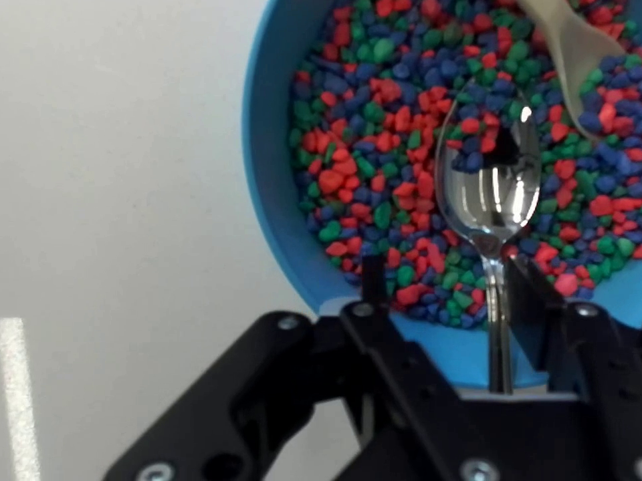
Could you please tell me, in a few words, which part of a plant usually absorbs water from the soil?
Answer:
The roots
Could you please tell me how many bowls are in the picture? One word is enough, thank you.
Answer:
One
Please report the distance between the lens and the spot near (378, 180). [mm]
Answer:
Around 181 millimetres
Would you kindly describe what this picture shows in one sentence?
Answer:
A black robotic gripper is positioned over a blue bowl of red, green and blue pebbles, with a shiny metal spoon and another pale utensil resting in it.
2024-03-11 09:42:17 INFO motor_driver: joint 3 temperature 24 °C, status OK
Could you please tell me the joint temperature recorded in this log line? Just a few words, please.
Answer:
24 °C
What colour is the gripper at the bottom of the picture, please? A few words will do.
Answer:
Black
